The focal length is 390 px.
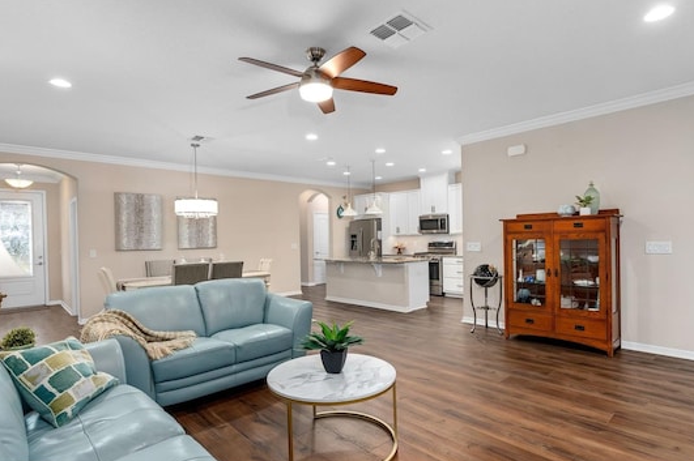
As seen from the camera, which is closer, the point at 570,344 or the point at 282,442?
the point at 282,442

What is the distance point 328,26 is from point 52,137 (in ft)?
14.6

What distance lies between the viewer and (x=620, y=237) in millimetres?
4062

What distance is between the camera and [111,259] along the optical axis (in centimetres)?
629

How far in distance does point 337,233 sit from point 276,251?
2067 mm

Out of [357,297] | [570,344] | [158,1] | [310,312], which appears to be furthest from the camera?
[357,297]

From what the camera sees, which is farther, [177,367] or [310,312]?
[310,312]

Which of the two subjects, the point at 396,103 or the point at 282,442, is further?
the point at 396,103

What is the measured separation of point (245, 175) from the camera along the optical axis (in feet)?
26.0

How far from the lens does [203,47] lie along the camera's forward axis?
112 inches

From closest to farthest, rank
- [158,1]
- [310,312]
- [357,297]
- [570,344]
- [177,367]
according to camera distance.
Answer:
[158,1] < [177,367] < [310,312] < [570,344] < [357,297]

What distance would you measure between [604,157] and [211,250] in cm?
638

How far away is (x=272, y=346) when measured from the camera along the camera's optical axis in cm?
331

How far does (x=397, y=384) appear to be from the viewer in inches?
128

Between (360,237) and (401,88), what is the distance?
20.0 ft

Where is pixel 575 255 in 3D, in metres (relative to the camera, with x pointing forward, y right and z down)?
(4.10, 2.46, 0.27)

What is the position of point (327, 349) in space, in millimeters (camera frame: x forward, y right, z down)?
(2314, -117, 721)

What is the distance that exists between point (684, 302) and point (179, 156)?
22.4 ft

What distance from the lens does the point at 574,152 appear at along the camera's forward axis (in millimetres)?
4382

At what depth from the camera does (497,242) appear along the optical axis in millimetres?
5019

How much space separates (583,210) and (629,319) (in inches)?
49.5

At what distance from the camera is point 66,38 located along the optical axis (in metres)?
2.70

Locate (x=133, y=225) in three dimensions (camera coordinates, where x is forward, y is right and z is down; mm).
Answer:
(6465, -3521, -77)
